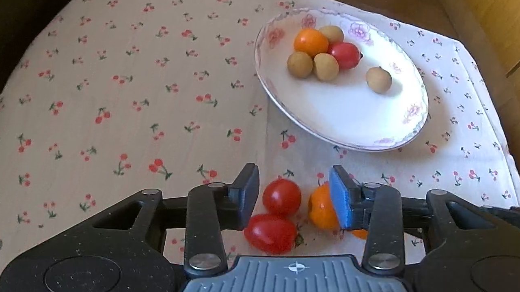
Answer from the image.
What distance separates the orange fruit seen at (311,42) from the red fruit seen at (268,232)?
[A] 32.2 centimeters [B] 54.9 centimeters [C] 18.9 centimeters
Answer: C
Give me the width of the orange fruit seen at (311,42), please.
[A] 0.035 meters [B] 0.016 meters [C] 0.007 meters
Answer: A
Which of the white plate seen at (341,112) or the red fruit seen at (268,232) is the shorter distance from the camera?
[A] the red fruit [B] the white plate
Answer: A
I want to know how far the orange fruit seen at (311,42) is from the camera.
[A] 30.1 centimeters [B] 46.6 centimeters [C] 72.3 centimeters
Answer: A
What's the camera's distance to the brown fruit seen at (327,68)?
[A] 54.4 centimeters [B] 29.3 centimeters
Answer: B
